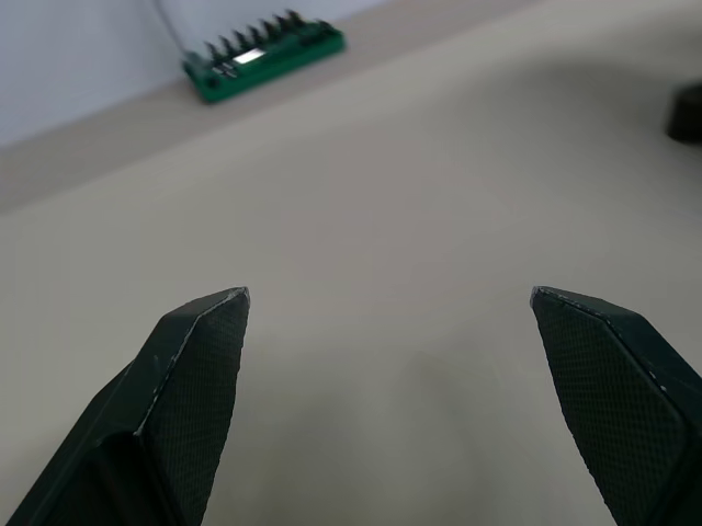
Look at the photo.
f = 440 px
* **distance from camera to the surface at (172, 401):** 63mm
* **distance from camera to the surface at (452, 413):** 108mm
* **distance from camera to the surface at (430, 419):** 110mm
